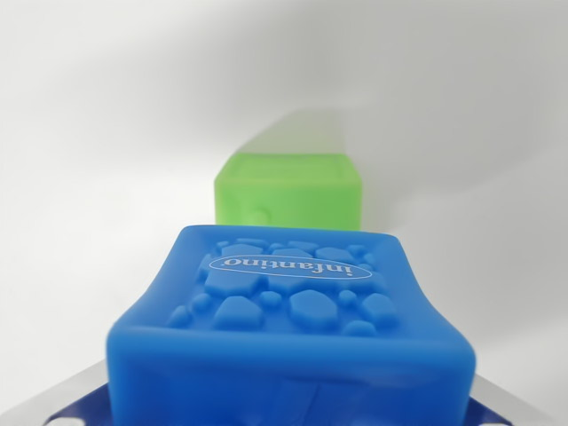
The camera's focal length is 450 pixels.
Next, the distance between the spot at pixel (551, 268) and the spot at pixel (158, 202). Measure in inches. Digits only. 7.7
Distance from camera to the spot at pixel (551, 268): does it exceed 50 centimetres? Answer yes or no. no
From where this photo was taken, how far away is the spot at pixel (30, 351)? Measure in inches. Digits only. 9.5
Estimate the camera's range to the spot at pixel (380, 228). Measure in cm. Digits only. 21.9
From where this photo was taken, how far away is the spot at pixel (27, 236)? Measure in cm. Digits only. 22.3
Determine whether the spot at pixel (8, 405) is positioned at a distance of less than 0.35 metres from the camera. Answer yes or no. yes
